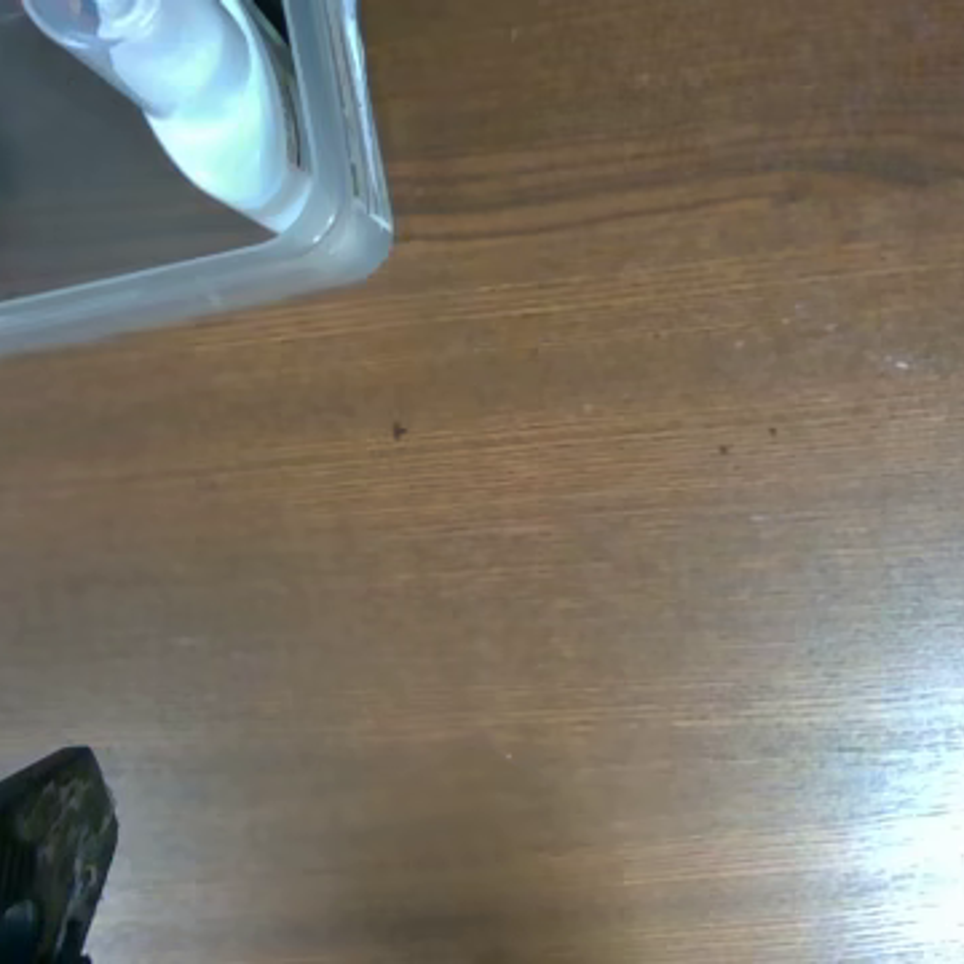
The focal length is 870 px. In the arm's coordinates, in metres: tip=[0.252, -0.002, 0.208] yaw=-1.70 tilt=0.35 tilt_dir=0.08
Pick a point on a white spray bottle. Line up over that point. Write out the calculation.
White spray bottle: pixel (196, 62)
Where the gripper would land: (580, 525)
Error right in the image ≈ -0.082 m
Error up in the image ≈ 0.118 m
Image right, in the arm's axes = (cos(yaw), sin(yaw)) = (cos(-1.70), sin(-1.70)) = (-0.129, -0.992)
Image up, in the arm's axes = (-sin(yaw), cos(yaw)) = (0.992, -0.129)
Move = error right × image right + error up × image up = -0.082 × (-0.129, -0.992) + 0.118 × (0.992, -0.129) = (0.128, 0.066) m
New position = tip + move = (0.252, -0.002) + (0.128, 0.066) = (0.380, 0.064) m
Length of the move = √(0.128² + 0.066²) = 0.144 m
Lined up to begin with (within 0.02 m)? 0.144 ≥ 0.02, so no
